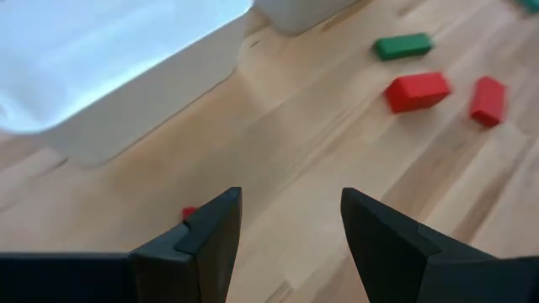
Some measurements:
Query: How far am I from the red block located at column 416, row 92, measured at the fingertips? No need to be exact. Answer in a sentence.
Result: It's 9 in.
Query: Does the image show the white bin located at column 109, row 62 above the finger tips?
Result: Yes.
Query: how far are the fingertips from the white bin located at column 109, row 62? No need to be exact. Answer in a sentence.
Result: That's about 10 in.
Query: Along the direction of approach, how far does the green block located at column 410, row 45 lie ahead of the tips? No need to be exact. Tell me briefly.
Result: 10 in from the fingertips.
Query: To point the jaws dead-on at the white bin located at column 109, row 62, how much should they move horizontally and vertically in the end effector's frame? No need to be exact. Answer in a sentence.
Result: Shift 7 in left and 2 in up.
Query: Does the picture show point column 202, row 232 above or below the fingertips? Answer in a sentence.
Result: Point column 202, row 232 appears below the fingertips in the picture.
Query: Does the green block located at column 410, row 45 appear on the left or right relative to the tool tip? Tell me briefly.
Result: Should be right.
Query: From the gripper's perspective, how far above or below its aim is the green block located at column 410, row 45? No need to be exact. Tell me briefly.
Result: About 3 in up.
